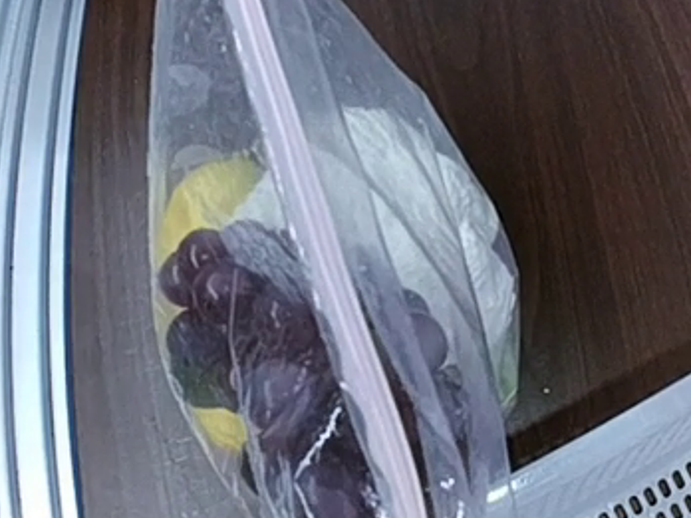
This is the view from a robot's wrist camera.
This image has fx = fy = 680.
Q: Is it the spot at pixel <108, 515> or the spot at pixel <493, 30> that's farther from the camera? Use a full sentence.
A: Of the two, the spot at pixel <108, 515> and the spot at pixel <493, 30>, the farther is the spot at pixel <493, 30>.
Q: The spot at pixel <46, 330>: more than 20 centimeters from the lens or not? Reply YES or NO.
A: YES.
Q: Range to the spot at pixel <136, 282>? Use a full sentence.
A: The camera is separated from the spot at pixel <136, 282> by 39.6 centimeters.
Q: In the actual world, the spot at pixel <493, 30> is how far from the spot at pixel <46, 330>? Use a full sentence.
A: The actual distance between the spot at pixel <493, 30> and the spot at pixel <46, 330> is close to 34.7 centimeters.
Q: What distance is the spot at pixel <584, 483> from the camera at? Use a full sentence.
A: In camera coordinates, the spot at pixel <584, 483> has a depth of 27.2 centimeters.
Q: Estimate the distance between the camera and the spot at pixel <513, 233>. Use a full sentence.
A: The photo places the spot at pixel <513, 233> at a depth of 38.2 centimeters.
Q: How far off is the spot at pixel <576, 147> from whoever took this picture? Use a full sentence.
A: In camera coordinates, the spot at pixel <576, 147> has a depth of 39.4 centimeters.
